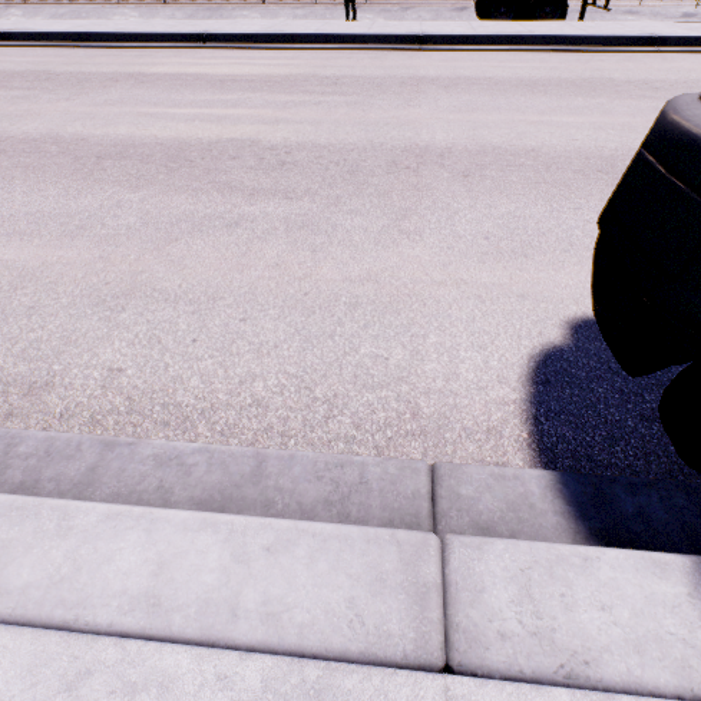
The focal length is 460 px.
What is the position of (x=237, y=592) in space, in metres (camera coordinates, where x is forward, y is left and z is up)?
(1.27, 0.30, -0.63)

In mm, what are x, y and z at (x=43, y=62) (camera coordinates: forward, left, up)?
(8962, 6151, 5814)

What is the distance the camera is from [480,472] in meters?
1.76

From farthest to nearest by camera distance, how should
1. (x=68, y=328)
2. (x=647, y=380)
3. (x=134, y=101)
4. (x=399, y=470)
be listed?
(x=134, y=101) → (x=68, y=328) → (x=647, y=380) → (x=399, y=470)

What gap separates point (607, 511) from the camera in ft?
5.36

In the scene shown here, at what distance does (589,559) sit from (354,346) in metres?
1.42

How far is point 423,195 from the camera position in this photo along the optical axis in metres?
3.83

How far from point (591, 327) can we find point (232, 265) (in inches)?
87.4

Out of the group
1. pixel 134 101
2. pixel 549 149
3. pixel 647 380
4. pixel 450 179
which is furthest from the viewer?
pixel 134 101

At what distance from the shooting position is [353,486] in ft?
5.69

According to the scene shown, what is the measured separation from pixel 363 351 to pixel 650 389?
1.37 m

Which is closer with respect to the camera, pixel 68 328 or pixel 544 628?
pixel 544 628

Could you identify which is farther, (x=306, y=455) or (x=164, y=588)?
(x=306, y=455)

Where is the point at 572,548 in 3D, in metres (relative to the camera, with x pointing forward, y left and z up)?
(1.32, -0.63, -0.55)

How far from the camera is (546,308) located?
261 centimetres

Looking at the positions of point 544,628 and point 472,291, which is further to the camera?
point 472,291

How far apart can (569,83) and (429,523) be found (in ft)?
26.1

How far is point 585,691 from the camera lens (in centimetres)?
111

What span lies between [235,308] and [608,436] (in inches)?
78.8

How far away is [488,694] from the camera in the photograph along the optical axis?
3.65ft

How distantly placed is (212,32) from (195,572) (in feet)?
40.1

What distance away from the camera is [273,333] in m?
2.51

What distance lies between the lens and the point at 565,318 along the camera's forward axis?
2542 mm
